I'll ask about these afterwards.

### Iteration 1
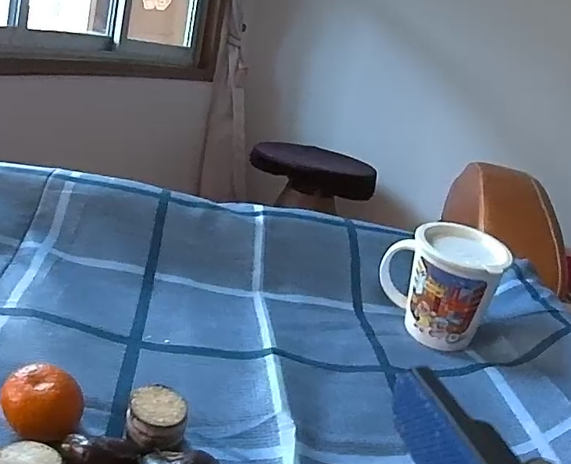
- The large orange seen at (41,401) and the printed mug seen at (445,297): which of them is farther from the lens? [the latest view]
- the printed mug

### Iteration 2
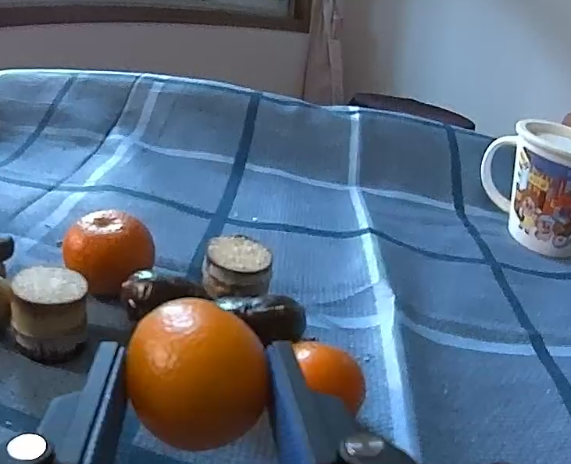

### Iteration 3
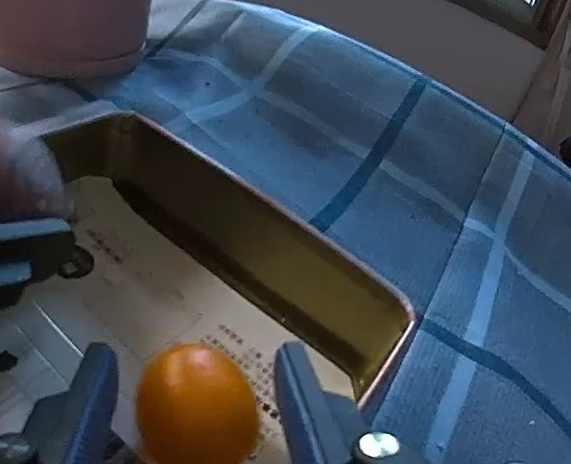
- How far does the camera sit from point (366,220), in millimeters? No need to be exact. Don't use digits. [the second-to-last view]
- three hundred forty-six millimetres

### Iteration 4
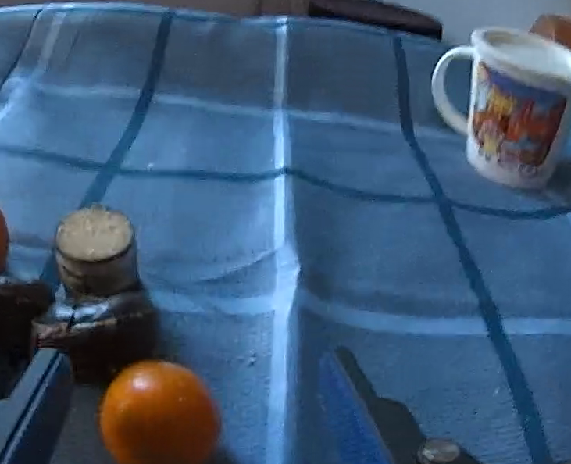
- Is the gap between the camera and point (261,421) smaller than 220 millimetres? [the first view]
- no

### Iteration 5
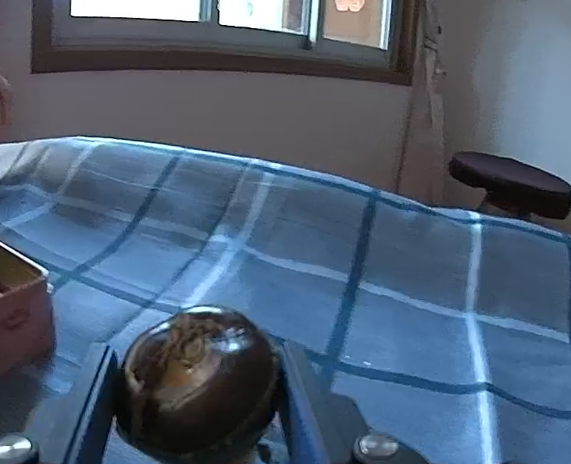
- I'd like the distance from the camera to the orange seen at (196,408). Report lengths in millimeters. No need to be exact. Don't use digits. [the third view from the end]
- one hundred eighteen millimetres

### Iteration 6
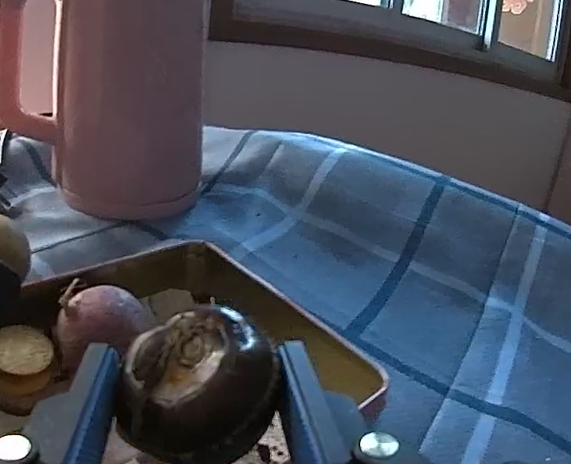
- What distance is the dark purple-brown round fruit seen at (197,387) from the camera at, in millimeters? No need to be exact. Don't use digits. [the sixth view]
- ninety-eight millimetres
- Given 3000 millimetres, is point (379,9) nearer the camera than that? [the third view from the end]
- yes
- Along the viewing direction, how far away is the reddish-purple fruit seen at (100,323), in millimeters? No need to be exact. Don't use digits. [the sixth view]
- one hundred ninety-seven millimetres
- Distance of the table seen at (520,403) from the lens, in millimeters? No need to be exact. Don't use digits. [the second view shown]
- two hundred millimetres
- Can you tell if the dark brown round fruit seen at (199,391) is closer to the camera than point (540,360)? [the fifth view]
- yes
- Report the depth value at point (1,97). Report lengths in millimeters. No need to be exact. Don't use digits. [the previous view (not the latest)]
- nine hundred thirty-one millimetres
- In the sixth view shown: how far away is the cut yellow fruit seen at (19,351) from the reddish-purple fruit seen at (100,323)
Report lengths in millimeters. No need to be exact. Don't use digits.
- forty-one millimetres
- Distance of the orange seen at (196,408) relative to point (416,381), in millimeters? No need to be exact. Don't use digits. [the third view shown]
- one hundred fifteen millimetres
